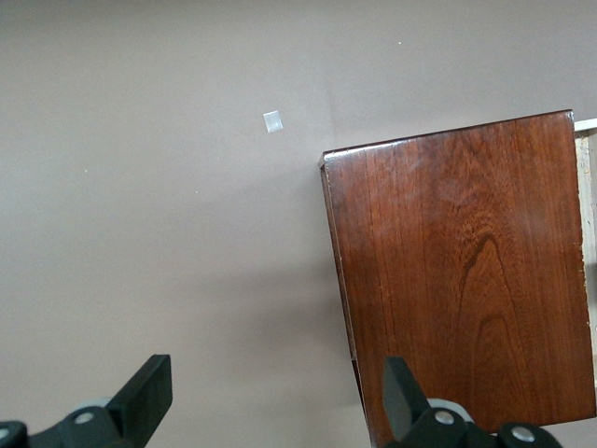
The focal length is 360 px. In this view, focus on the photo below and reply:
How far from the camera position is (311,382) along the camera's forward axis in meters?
0.619

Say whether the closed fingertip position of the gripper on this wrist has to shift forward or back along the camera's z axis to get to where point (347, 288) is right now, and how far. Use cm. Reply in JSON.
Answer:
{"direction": "forward", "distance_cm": 22.1}

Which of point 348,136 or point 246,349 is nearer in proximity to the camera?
point 348,136

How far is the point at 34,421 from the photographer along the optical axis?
63.2cm

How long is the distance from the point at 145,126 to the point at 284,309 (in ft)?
1.206

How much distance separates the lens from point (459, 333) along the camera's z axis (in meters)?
0.390

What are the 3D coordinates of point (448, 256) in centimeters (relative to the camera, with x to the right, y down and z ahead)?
(15.4, 3.0, 37.9)

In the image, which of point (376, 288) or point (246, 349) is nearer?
point (376, 288)

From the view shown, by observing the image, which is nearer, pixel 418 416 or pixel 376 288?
pixel 418 416

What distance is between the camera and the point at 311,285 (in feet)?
1.956

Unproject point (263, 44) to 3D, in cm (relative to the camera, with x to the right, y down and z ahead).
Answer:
(-5.8, -27.9, 54.7)

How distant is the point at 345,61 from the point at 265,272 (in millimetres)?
353

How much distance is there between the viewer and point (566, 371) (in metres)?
0.395

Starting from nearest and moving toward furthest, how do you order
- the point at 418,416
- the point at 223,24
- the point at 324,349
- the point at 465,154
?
the point at 418,416 < the point at 465,154 < the point at 223,24 < the point at 324,349

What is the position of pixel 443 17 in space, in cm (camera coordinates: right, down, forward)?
(21.4, -31.8, 54.0)

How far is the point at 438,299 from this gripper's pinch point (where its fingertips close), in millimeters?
271

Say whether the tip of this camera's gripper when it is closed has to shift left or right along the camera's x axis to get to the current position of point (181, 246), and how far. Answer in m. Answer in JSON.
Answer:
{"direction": "left", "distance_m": 0.186}

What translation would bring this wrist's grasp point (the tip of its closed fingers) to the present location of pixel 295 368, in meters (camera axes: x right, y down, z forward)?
(0.000, 0.177, 0.451)

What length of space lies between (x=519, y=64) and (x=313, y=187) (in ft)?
1.198

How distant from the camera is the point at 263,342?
0.610 metres

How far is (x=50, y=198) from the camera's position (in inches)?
22.89

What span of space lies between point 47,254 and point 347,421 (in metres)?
0.583

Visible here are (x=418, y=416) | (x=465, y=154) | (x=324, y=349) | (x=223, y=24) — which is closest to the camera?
(x=418, y=416)

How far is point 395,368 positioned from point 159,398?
0.300 ft

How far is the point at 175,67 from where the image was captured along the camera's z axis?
0.553 m

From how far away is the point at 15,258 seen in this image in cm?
59.5

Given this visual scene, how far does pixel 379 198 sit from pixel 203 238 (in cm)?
32.5
